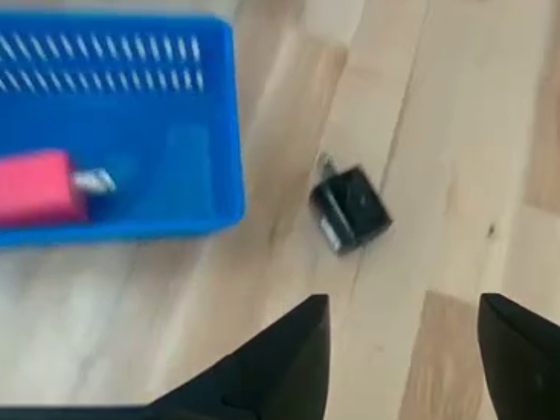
Question: Camera-to-spot at x=243, y=237 range (centimeters)?
Answer: ~29.2 centimetres.

Question: Report the depth value at the spot at x=365, y=323. In centimeters, please.
Answer: ~27.9 centimetres.

Question: For the log: distance between the spot at x=78, y=142 and the spot at x=365, y=323 (centimeters)?
Answer: ~19.2 centimetres.

Question: distance camera the spot at x=78, y=142
In centimeters, please.
Answer: ~30.3 centimetres.

